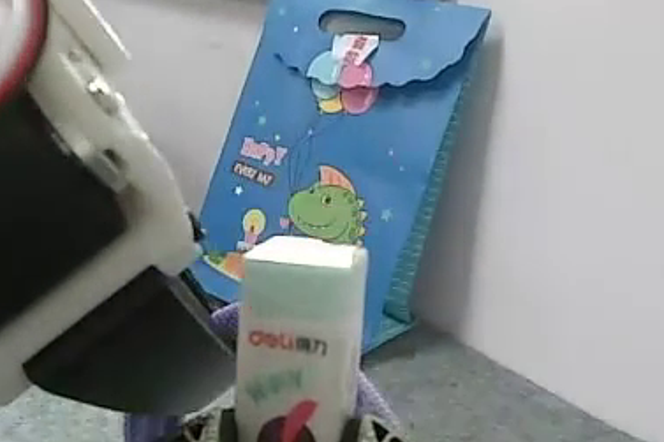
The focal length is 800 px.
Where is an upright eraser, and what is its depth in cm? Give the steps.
Position in the image: (298, 333)
Endpoints: (236, 430), (339, 438)
Size in pixels = √((339 - 236)² + (438 - 430)²) = 103 px
True size ≈ 1.6 cm
Distance = focal length × true size / size in pixels = 800 × 1.6 / 103 = 12.4 cm
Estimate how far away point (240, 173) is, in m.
0.653
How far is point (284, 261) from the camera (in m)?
0.123
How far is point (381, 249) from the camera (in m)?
0.593
